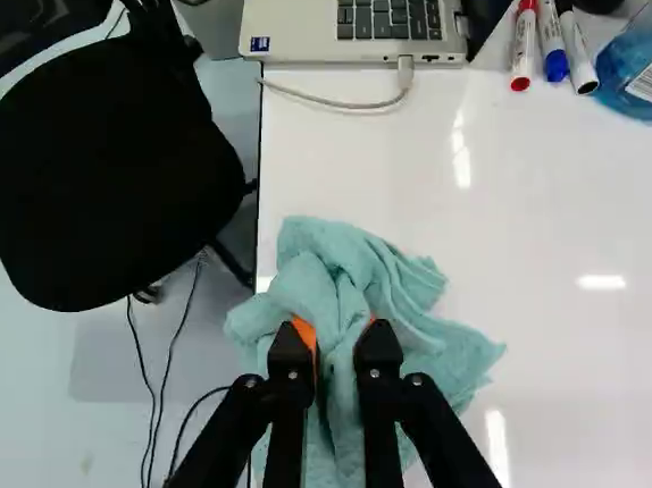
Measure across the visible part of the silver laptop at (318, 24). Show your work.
Actual size ≈ 21.5 cm
Endpoints: (242, 24), (460, 24)
Size in pixels = 460 - 242 = 218 px
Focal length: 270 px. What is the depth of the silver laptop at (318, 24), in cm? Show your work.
Distance = focal length * actual size / size in pixels = 270 * 21.5 / 218 = 26.6 cm
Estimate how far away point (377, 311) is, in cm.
16.3
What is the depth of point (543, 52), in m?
0.262
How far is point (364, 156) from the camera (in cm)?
24.1
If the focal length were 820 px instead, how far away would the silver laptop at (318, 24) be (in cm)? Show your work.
Distance = focal length * actual size / size in pixels = 820 * 21.5 / 218 = 80.9 cm
